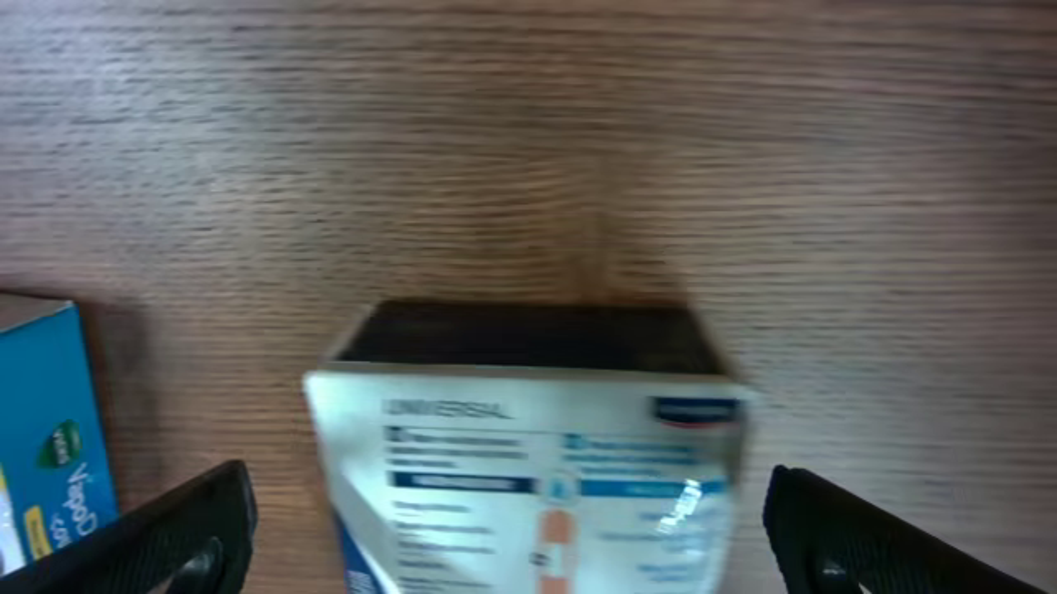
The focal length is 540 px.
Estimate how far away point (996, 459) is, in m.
0.138
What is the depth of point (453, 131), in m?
0.114
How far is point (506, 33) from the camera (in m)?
0.107
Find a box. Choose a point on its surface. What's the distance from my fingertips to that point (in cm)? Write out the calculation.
Where the fingertips would meet: pixel (522, 491), depth ≈ 9.5 cm
Box: pixel (530, 426), depth ≈ 9.6 cm
Ahead = object depth - fingertip depth = 9.6 - 9.5 = 0.1 cm
Right of the fingertips ≈ 0.1 cm
Down from the fingertips ≈ -1.1 cm
Total distance = sqrt(ahead^2 + right^2 + down^2) = sqrt(0.1^2 + 0.1^2 + (-1.1)^2) = 1.1 cm
